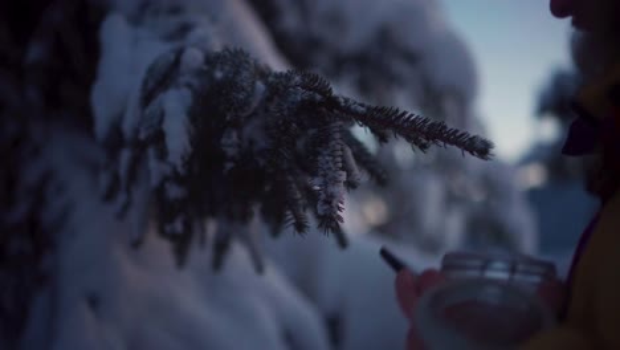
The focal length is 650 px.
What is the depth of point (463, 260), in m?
0.49
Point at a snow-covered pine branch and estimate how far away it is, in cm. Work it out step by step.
Location: (253, 142)
Edge pixels: (123, 142), (489, 145)
Apparent size = √((489 - 123)² + (145 - 142)²) = 366 px
Physical size ≈ 29.4 cm
Distance = focal length × physical size / apparent size = 650 × 29.4 / 366 = 52.2 cm
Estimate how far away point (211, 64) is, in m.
0.55
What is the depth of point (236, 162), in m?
0.52
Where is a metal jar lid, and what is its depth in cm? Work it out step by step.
Location: (498, 268)
Edge pixels: (441, 263), (555, 272)
Apparent size = √((555 - 441)² + (272 - 263)²) = 114 px
Physical size ≈ 8.4 cm
Distance = focal length × physical size / apparent size = 650 × 8.4 / 114 = 47.9 cm
